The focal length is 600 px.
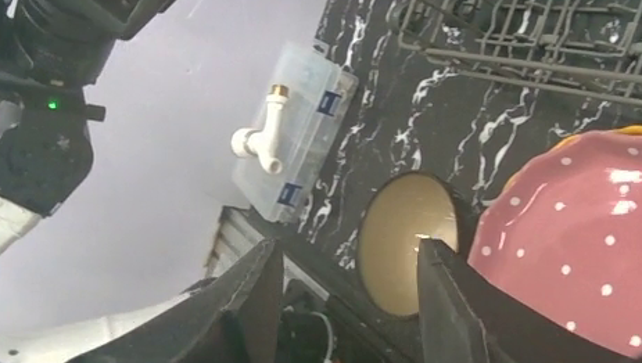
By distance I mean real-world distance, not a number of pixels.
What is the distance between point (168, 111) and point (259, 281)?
0.731 meters

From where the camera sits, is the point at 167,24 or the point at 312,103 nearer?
the point at 312,103

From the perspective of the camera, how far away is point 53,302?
0.814 meters

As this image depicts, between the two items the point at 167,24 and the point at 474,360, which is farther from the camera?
the point at 167,24

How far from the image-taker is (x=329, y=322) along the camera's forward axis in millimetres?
625

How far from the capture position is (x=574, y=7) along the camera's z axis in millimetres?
474

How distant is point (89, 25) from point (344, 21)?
0.471 metres

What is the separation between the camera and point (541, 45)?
0.494m

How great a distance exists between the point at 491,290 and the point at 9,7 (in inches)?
13.10

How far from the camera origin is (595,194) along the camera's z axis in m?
0.379

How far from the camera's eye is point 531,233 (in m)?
0.410

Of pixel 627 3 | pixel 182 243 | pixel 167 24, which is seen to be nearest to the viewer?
pixel 627 3

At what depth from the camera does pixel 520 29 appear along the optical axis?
52.0cm

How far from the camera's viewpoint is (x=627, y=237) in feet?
1.163

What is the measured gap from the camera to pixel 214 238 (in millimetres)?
902

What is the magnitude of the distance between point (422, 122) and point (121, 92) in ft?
1.309

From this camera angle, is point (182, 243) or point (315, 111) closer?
point (315, 111)

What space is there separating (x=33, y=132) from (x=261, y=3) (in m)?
0.505

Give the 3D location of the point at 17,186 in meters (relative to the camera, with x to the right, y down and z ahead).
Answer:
(-0.189, 0.003, 0.387)

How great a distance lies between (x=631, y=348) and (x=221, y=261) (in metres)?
0.640

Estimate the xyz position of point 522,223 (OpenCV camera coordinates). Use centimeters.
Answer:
(14.3, 3.0, 41.9)

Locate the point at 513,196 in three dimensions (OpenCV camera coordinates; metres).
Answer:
(0.138, 0.010, 0.420)

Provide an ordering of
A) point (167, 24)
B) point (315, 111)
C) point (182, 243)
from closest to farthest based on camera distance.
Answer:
point (315, 111) < point (167, 24) < point (182, 243)
